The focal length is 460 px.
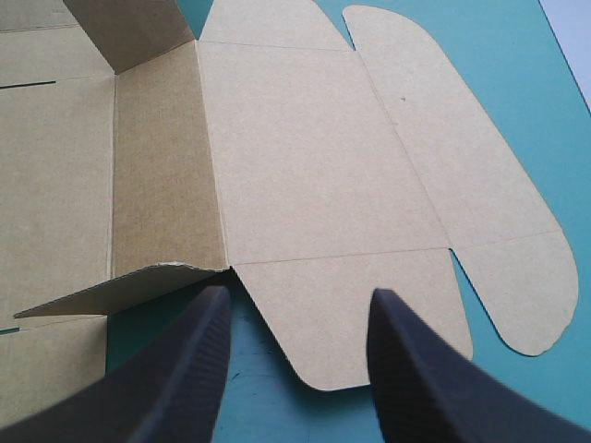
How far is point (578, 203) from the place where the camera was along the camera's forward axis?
41.2 centimetres

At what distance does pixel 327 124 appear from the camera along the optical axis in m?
0.460

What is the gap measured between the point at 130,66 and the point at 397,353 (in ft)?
1.549

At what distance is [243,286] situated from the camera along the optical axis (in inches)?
13.80

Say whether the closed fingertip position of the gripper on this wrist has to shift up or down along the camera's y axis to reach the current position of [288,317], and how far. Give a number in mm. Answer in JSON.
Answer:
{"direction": "down", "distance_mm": 51}

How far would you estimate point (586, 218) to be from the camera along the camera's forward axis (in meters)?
0.403

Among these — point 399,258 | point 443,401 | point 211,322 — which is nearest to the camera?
point 443,401

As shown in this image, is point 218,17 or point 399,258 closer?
point 399,258

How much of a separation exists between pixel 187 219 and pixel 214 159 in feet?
0.270

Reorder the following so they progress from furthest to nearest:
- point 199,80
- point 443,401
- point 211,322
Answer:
point 199,80 → point 211,322 → point 443,401

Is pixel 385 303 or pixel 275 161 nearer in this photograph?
pixel 385 303

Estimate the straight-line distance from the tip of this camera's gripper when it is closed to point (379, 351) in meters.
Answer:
0.024

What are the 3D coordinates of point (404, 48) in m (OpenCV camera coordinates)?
(0.130, -0.179, 0.541)

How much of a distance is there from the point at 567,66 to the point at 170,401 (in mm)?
595

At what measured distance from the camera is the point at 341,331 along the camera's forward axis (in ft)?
1.059

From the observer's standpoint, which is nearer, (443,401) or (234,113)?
(443,401)

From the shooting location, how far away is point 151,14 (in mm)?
442

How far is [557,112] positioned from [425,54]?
154mm

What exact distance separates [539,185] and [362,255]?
18.7 cm

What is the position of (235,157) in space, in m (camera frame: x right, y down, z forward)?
(-0.056, -0.040, 0.429)

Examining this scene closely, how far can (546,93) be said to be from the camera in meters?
0.499

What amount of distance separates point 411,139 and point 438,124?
39mm

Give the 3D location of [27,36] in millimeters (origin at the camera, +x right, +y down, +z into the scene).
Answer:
(-306, -188, 527)

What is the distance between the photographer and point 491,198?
1.351 ft

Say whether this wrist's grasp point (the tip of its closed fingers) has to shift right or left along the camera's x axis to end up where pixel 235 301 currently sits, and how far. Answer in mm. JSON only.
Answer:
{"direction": "left", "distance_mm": 46}

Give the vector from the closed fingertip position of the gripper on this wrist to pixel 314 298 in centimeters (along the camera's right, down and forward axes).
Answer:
(1.3, 4.1, 21.6)

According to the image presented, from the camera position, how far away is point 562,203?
411 millimetres
